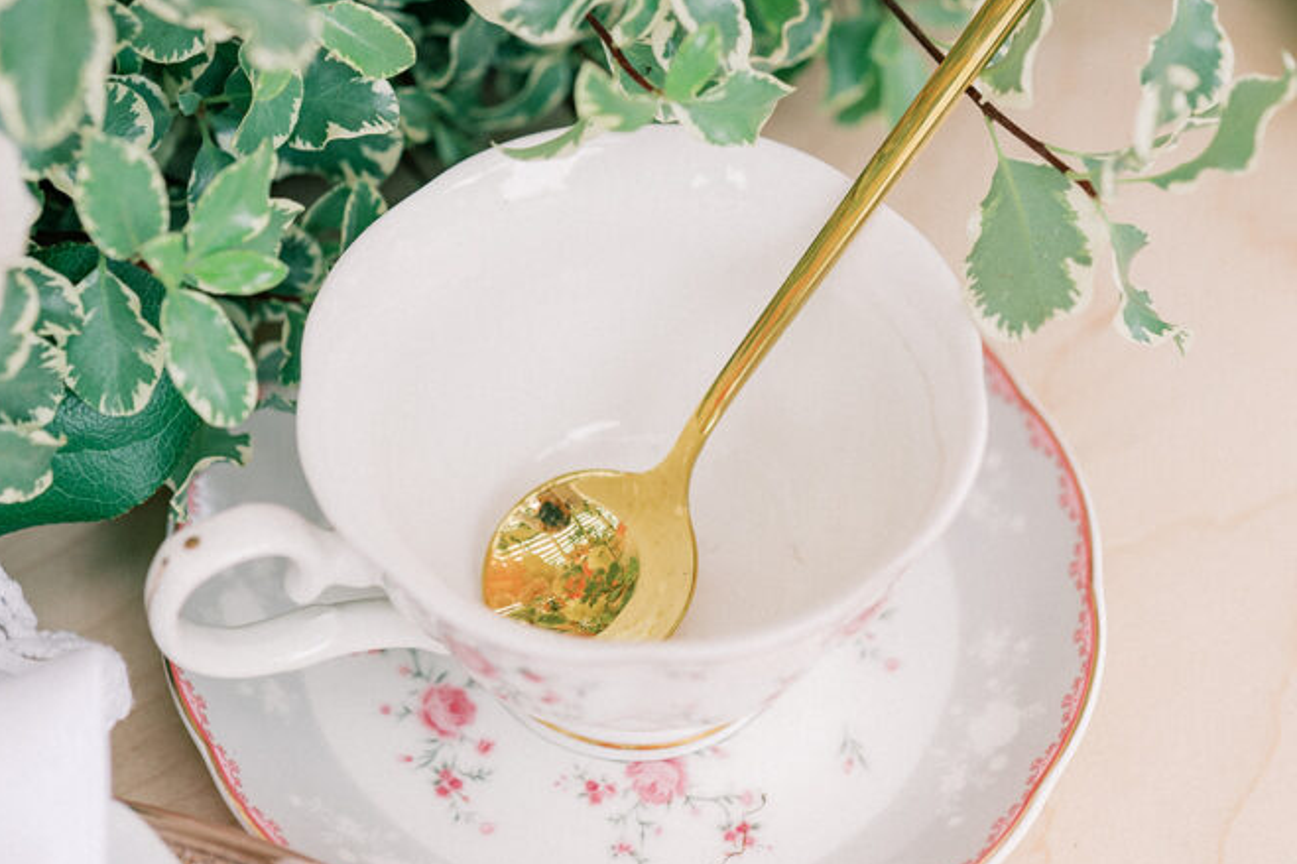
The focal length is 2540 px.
true distance the white teacup located at (609, 380) to the teacup rim located at (683, 650) (centimeters): 8.2
required jaw opening for the teacup rim located at (683, 650) (centimeters): 8.8
the white teacup located at (609, 380) real width (centimeters): 9.0
distance the gold spoon located at (646, 514) to the porcelain saucer located at (705, 815) (centimeters): 4.4
